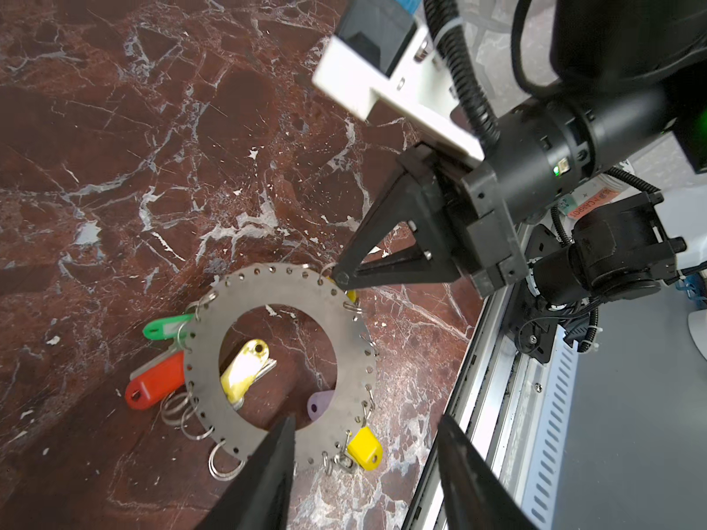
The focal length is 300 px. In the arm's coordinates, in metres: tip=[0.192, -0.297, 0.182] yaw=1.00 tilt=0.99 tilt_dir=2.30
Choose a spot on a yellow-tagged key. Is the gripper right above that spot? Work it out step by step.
Yellow-tagged key: pixel (365, 448)
Spot straight below the gripper: (280, 431)
Gap right in the picture ≈ 0.061 m
Gap up in the picture ≈ -0.010 m
Picture right, in the arm's axes = (cos(yaw), sin(yaw)) = (cos(1.00), sin(1.00)) = (0.540, 0.841)
Picture up, in the arm's axes = (-sin(yaw), cos(yaw)) = (-0.841, 0.540)
Move = gap right * picture right + gap up * picture up = 0.061 * (0.540, 0.841) + (-0.010) * (-0.841, 0.540) = (0.041, 0.046) m
Goal = tip + move = (0.192, -0.297) + (0.041, 0.046) = (0.233, -0.251) m
Length of the move = sqrt(0.041^2 + 0.046^2) = 0.062 m
Lined up (within 0.02 m)? 0.062 >= 0.02, so no
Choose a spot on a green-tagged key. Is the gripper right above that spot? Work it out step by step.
Green-tagged key: pixel (162, 330)
Spot straight below the gripper: (280, 431)
Gap right in the picture ≈ -0.095 m
Gap up in the picture ≈ 0.063 m
Picture right, in the arm's axes = (cos(yaw), sin(yaw)) = (cos(1.00), sin(1.00)) = (0.540, 0.841)
Picture up, in the arm's axes = (-sin(yaw), cos(yaw)) = (-0.841, 0.540)
Move = gap right * picture right + gap up * picture up = -0.095 * (0.540, 0.841) + 0.063 * (-0.841, 0.540) = (-0.104, -0.046) m
Goal = tip + move = (0.192, -0.297) + (-0.104, -0.046) = (0.088, -0.343) m
Length of the move = sqrt((-0.104)^2 + (-0.046)^2) = 0.114 m
Lined up (within 0.02 m)? 0.114 >= 0.02, so no
